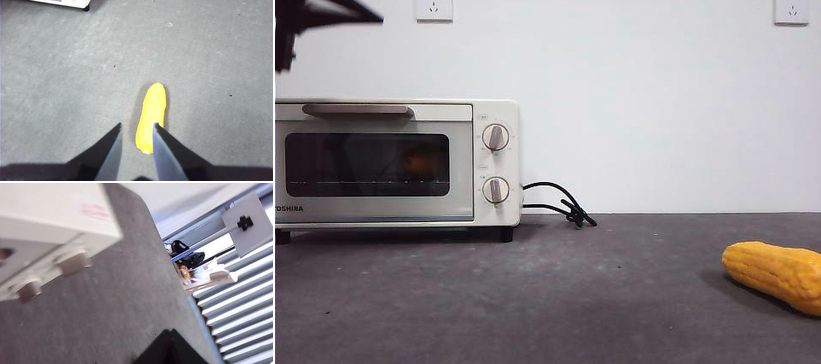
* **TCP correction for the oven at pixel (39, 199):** left: 95 mm and up: 63 mm
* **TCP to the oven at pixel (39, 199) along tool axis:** 95 mm
